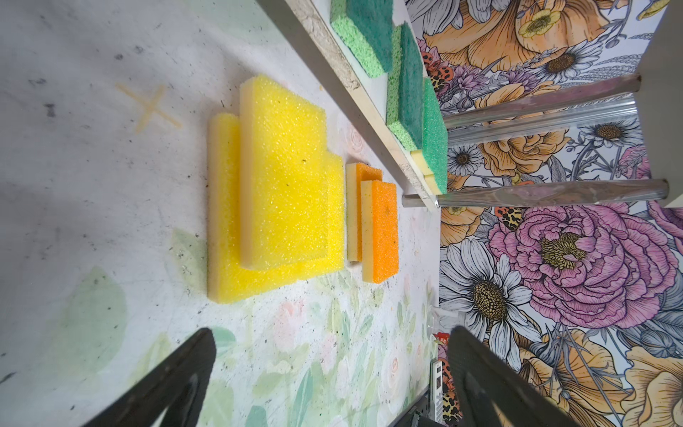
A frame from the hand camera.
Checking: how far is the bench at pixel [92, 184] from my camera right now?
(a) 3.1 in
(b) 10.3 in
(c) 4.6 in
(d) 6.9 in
c
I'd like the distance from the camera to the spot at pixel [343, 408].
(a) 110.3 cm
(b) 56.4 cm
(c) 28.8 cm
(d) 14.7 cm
c
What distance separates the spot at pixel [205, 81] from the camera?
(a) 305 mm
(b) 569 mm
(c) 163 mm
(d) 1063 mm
c
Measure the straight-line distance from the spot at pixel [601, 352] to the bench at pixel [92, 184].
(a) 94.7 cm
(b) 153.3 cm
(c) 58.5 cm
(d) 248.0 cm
a
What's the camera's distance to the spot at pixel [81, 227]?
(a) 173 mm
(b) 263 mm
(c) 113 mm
c
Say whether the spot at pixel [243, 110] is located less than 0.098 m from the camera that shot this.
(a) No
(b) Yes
a
